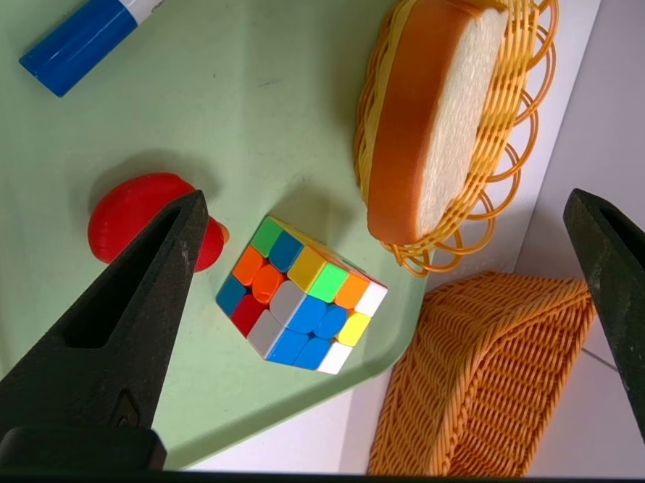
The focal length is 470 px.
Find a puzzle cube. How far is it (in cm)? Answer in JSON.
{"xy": [299, 300], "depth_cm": 21.7}
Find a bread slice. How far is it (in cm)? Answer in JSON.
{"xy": [454, 29], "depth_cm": 16.0}
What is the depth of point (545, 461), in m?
0.494
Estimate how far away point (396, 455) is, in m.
0.408
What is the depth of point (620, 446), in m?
0.427
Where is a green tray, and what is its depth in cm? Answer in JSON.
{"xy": [215, 101], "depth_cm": 21.0}
